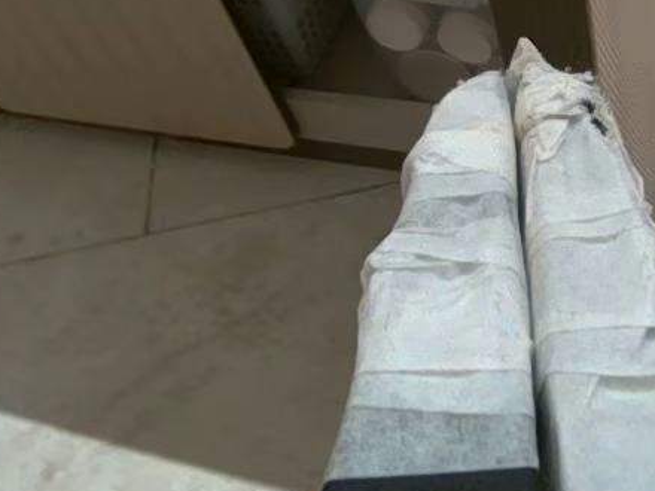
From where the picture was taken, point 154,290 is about 106.1 cm away.
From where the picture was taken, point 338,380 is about 93.2 cm away.
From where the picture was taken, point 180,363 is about 100.0 cm away.
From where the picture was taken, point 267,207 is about 107.5 cm away.
